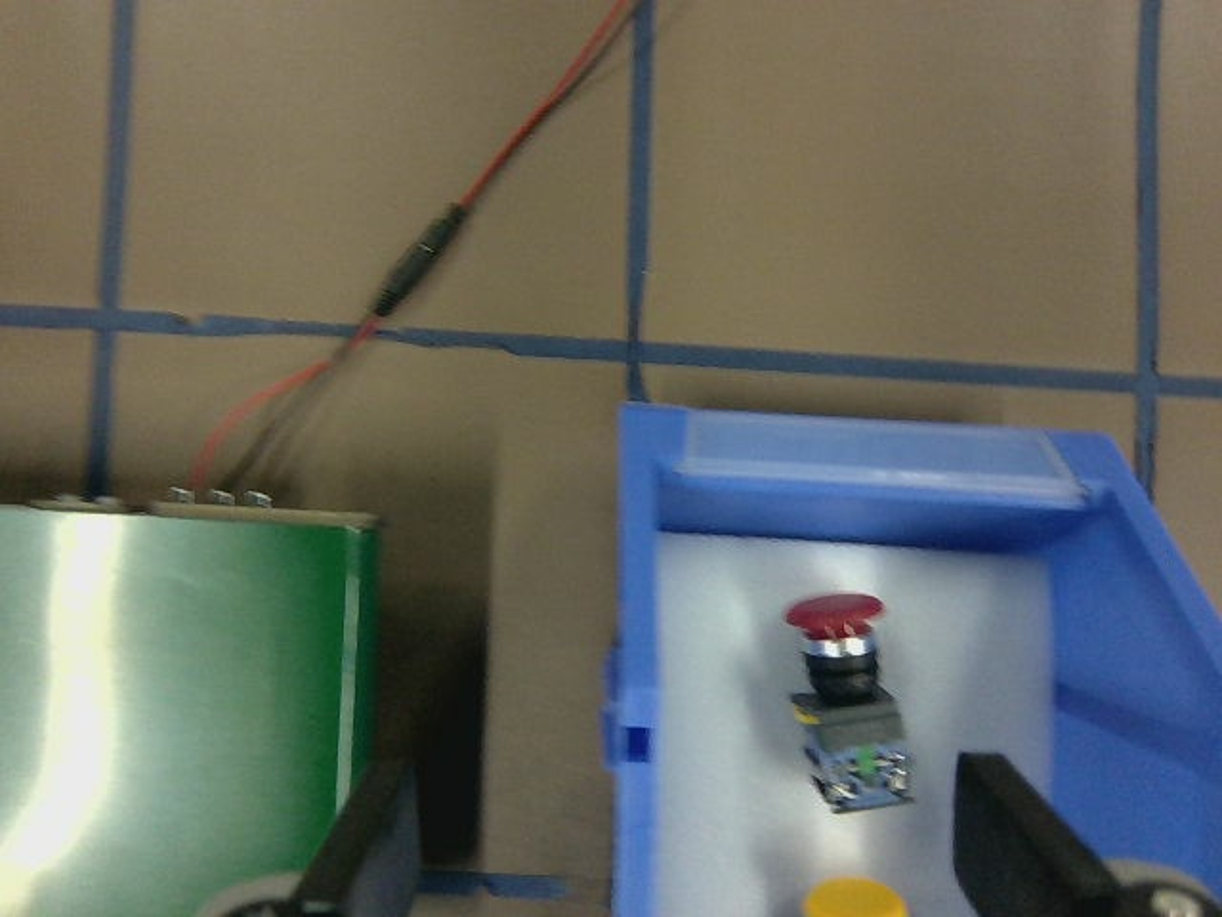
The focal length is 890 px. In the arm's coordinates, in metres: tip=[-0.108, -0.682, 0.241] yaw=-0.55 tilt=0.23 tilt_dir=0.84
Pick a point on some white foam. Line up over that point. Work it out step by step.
White foam: at (749, 835)
Going straight down, the gripper lands at: (643, 695)
Gap right in the image ≈ 0.049 m
Gap up in the image ≈ -0.074 m
Image right, in the arm's axes = (cos(yaw), sin(yaw)) = (cos(-0.55), sin(-0.55)) = (0.853, -0.523)
Image up, in the arm's axes = (-sin(yaw), cos(yaw)) = (0.523, 0.853)
Move = gap right × image right + gap up × image up = 0.049 × (0.853, -0.523) + (-0.074) × (0.523, 0.853) = (0.003, -0.089) m
Goal = tip + move = (-0.108, -0.682) + (0.003, -0.089) = (-0.105, -0.771) m
Distance to move = √(0.003² + (-0.089)²) = 0.089 m
Lined up before moving (within 0.02 m)? 0.089 ≥ 0.02, so no
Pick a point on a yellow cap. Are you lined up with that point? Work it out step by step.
Yellow cap: at (854, 889)
Going straight down, the gripper lands at: (643, 695)
Gap right in the image ≈ 0.089 m
Gap up in the image ≈ -0.094 m
Image right, in the arm's axes = (cos(yaw), sin(yaw)) = (cos(-0.55), sin(-0.55)) = (0.853, -0.523)
Image up, in the arm's axes = (-sin(yaw), cos(yaw)) = (0.523, 0.853)
Move = gap right × image right + gap up × image up = 0.089 × (0.853, -0.523) + (-0.094) × (0.523, 0.853) = (0.027, -0.127) m
Goal = tip + move = (-0.108, -0.682) + (0.027, -0.127) = (-0.081, -0.809) m
Distance to move = √(0.027² + (-0.127)²) = 0.130 m
Lined up (within 0.02 m)? 0.130 ≥ 0.02, so no
